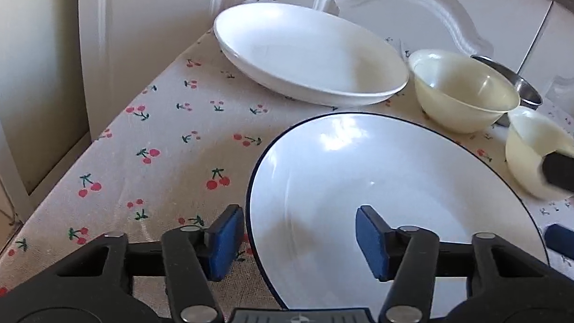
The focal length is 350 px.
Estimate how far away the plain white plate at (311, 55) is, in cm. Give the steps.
Physical span ≈ 16.4 cm
Edges: (214, 28), (406, 83)
Span in the image = √((406 - 214)² + (83 - 28)²) = 200 px
Depth = focal length · physical span / span in the image = 350 · 16.4 / 200 = 28.7 cm
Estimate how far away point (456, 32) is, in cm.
46.7
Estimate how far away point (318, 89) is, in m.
0.234
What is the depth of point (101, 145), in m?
0.172
